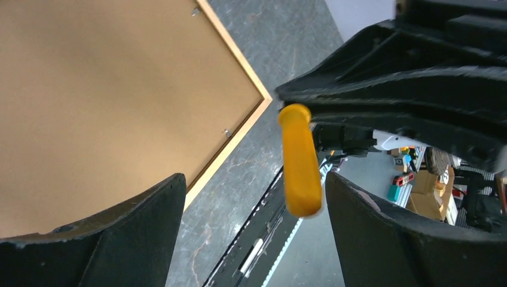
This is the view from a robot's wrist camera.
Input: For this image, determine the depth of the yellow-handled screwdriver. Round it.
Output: About 11cm.
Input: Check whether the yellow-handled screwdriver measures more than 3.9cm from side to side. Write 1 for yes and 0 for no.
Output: 0
